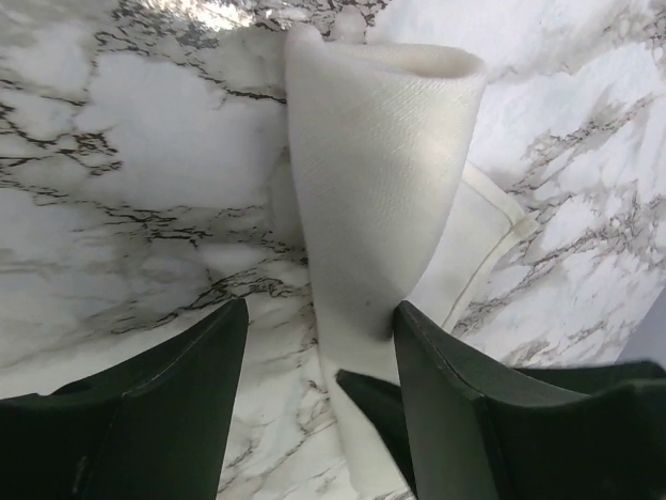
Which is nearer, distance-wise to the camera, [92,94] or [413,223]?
[92,94]

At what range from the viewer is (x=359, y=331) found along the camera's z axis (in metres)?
0.17

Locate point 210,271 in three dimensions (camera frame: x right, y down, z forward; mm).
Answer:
(-43, 8, 147)

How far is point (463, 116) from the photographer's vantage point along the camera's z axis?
0.405 feet

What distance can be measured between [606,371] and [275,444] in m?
0.16

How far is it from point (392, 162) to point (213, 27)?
0.06 metres

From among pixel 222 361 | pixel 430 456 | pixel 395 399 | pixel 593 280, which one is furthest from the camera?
pixel 593 280

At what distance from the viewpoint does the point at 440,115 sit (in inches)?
4.67

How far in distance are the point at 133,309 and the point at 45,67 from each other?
7.4 cm

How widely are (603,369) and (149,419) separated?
0.15 m

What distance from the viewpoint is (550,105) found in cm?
21.3

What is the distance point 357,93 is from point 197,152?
0.163 feet

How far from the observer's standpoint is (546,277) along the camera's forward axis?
1.041ft

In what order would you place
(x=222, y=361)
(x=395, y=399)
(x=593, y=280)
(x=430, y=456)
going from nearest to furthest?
(x=430, y=456) → (x=222, y=361) → (x=395, y=399) → (x=593, y=280)

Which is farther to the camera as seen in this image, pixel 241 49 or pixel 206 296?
pixel 206 296

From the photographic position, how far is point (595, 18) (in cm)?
20.1

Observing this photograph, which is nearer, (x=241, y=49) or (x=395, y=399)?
(x=241, y=49)

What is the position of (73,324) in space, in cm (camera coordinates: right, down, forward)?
(-8.0, 2.3, 12.8)

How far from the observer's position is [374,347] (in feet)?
0.57

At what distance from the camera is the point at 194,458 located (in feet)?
0.31

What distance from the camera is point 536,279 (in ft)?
1.01

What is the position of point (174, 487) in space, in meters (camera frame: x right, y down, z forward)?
(-0.032, 0.048, 0.084)

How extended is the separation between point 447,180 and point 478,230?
0.11 meters
